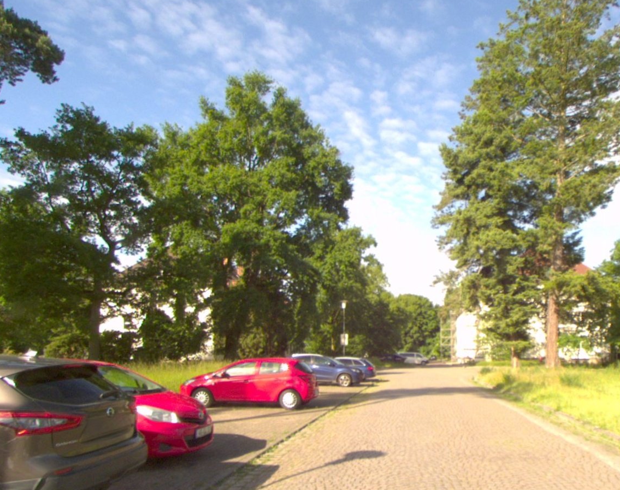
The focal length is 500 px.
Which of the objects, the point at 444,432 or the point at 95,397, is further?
the point at 444,432

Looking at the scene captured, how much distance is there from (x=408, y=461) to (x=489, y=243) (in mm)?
27611

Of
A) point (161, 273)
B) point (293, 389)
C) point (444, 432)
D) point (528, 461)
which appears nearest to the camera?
point (528, 461)

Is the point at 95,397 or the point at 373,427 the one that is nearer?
the point at 95,397

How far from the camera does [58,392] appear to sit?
5.08 metres

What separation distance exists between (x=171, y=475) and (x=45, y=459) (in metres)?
3.13

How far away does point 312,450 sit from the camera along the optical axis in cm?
836

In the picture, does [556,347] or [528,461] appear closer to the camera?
[528,461]

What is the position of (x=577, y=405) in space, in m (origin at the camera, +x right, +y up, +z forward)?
(7.20, -4.14, 11.76)

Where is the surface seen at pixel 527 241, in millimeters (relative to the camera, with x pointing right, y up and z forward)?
(14978, 521, 32681)

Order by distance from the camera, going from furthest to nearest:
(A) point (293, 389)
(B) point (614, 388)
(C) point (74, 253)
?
(C) point (74, 253) → (B) point (614, 388) → (A) point (293, 389)

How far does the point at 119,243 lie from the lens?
3808 centimetres

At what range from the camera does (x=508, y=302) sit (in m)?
33.0

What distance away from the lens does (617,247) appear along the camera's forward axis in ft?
189

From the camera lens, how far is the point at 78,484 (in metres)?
4.37

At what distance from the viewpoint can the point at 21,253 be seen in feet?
112

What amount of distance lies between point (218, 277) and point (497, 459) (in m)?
39.3

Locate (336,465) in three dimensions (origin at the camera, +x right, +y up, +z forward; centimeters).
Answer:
(39, -321, 693)

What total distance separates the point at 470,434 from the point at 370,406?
6.29 metres

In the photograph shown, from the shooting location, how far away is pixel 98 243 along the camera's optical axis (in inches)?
1313

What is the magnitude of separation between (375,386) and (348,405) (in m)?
9.54

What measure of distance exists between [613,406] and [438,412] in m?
4.74

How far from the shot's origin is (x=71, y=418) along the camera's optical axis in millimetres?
4667
